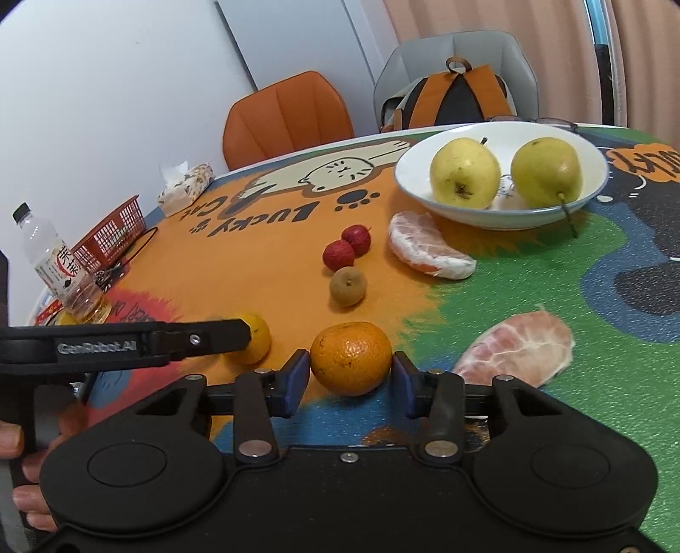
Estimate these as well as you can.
Input: What's the depth of the white oval ceramic bowl at x=425, y=149 in this frame?
[A] 56.6 centimetres
[B] 31.9 centimetres
[C] 100.2 centimetres
[D] 18.0 centimetres
Output: B
Input: How far are the white oval ceramic bowl at x=425, y=149 and the round orange mandarin at x=351, y=357 from each other?
[A] 27.0 centimetres
[B] 14.1 centimetres
[C] 7.3 centimetres
Output: A
Input: Between the desk at x=531, y=289 and the point at x=248, y=112, how much farther out is the latter?
[A] 85.0 centimetres
[B] 41.1 centimetres
[C] 59.1 centimetres
[D] 122.2 centimetres
Output: A
Input: Estimate depth: the round orange mandarin at x=351, y=357.
[A] 13.1 centimetres
[B] 23.4 centimetres
Output: A
Input: Based on this photo, what's the distance between the desk at x=531, y=289 and the point at x=588, y=91?
[A] 21.7 centimetres
[B] 41.7 centimetres
[C] 79.9 centimetres
[D] 153.2 centimetres
Output: D
Input: Measure the brown longan at x=347, y=286 to the point at x=497, y=420, straight line.
[A] 15.4 centimetres
[B] 66.4 centimetres
[C] 32.0 centimetres
Output: A
Input: How far into the scene is the brown longan at x=347, y=286, counting from the camera?
[A] 67.2 centimetres
[B] 46.2 centimetres
[C] 31.7 centimetres
[D] 21.8 centimetres
Output: D
